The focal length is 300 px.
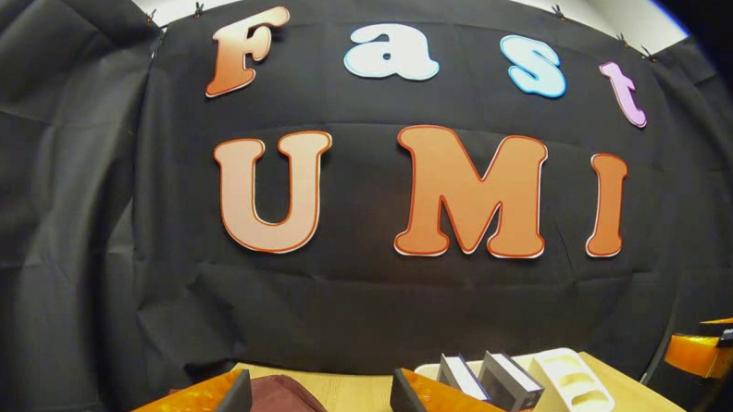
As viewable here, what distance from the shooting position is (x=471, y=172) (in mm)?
649

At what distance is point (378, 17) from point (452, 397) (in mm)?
937

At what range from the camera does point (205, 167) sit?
28.10 inches

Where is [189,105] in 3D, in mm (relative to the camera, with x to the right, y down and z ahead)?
(-516, -368, 735)

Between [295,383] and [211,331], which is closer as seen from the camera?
[295,383]

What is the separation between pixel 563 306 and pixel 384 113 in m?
0.744

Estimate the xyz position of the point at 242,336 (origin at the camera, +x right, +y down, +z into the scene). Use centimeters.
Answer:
(-32.7, 39.9, 67.6)

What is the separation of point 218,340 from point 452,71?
3.348ft

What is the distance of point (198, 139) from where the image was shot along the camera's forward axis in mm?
725

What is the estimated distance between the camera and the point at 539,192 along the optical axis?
0.637 metres

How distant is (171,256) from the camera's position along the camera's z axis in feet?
2.146

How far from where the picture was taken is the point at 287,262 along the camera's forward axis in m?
0.687

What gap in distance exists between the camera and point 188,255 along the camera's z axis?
68.0 centimetres

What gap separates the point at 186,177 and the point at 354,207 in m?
0.485

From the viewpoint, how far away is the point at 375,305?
671 mm

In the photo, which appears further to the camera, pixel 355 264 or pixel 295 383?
pixel 355 264

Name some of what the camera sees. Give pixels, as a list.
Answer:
- books (492, 375)
